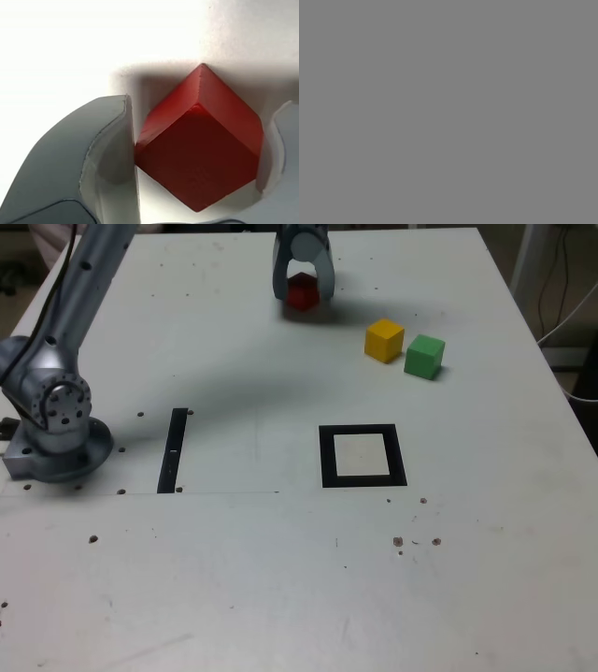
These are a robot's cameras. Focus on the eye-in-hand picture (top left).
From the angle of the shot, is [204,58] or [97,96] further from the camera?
[97,96]

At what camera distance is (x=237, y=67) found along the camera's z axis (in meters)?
0.146

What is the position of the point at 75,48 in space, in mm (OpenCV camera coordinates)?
(-37, -31, 157)

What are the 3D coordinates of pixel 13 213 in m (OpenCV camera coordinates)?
(-0.032, 0.024, 0.072)

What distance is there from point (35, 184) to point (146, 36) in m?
0.091

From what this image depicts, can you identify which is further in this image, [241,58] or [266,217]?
[241,58]

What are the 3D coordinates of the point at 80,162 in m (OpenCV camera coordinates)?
(-0.019, 0.014, 0.085)

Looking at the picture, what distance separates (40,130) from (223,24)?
0.389 ft

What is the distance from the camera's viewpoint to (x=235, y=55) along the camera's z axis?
14.3 cm

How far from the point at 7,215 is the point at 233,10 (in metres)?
0.114

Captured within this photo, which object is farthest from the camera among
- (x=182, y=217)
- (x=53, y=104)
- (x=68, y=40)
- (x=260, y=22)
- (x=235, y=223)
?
(x=182, y=217)

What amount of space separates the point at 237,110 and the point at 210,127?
2.8cm

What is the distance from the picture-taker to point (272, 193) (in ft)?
0.222

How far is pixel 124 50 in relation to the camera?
0.500ft

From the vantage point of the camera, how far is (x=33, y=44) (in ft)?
0.526

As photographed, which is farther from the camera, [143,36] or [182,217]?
[182,217]

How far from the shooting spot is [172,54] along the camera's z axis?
0.149 metres

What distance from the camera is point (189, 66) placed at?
0.150m

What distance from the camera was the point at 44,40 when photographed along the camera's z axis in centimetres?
15.8

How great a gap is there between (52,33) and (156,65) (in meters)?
0.054

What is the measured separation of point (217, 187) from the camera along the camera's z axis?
0.404 feet

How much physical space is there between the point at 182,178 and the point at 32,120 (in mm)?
105

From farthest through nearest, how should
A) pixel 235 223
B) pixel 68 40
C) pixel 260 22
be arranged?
pixel 68 40
pixel 260 22
pixel 235 223
